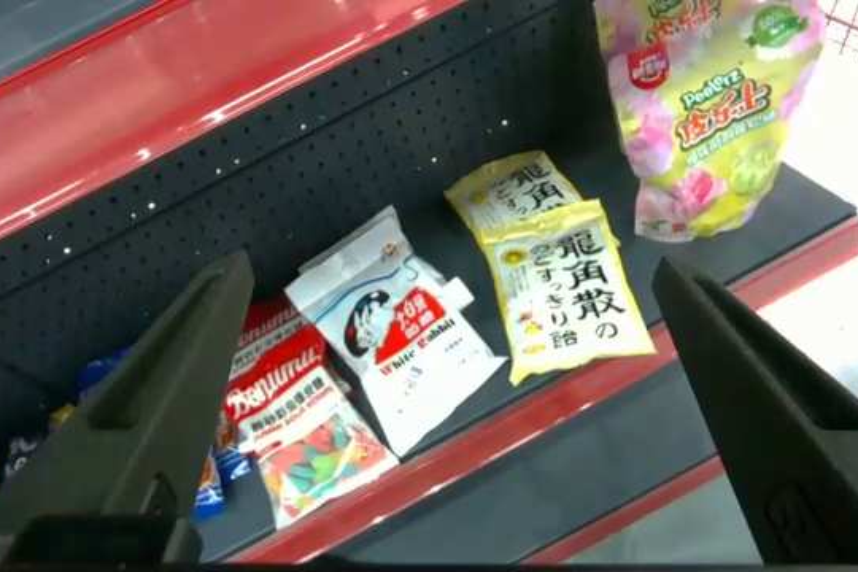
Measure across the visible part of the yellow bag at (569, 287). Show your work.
Physical size ≈ 12.3 cm
Edges: (499, 304), (623, 275)
Size in the image = √((623 - 499)² + (304 - 275)²) = 127 px
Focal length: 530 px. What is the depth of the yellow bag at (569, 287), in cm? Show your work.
Depth = focal length × physical size / size in the image = 530 × 12.3 / 127 = 51.3 cm
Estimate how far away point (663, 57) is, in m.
0.440
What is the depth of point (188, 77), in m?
0.171
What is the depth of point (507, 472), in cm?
84.8
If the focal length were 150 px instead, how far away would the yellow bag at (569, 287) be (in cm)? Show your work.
Depth = focal length × physical size / size in the image = 150 × 12.3 / 127 = 14.5 cm
